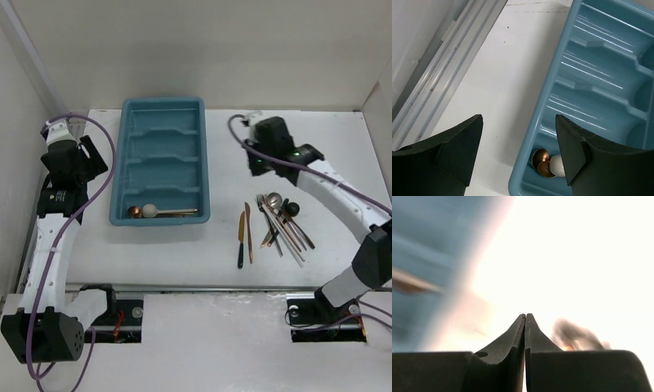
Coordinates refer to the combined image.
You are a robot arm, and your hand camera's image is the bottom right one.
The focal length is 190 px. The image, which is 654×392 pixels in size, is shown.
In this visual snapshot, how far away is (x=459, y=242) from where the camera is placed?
1.043 ft

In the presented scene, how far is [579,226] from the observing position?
1.020 feet

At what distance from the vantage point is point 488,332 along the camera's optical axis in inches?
13.00

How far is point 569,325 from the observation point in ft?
1.058

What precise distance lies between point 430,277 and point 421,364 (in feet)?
1.060

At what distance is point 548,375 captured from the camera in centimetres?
3.1

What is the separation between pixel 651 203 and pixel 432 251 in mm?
369

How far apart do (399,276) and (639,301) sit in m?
0.404

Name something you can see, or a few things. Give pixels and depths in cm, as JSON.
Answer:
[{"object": "tray", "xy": [415, 248], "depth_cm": 31.9}]

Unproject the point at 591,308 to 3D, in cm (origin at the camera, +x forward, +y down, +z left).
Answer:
(31.9, 2.4, -11.5)

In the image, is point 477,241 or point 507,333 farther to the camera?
point 477,241

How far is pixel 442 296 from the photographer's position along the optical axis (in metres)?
0.329

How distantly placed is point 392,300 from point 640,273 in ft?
1.377

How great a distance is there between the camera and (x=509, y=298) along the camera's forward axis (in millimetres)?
325

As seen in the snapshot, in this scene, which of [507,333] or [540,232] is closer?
[507,333]

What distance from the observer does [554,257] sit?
31.6cm

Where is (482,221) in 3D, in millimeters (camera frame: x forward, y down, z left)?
(315, -118, 66)
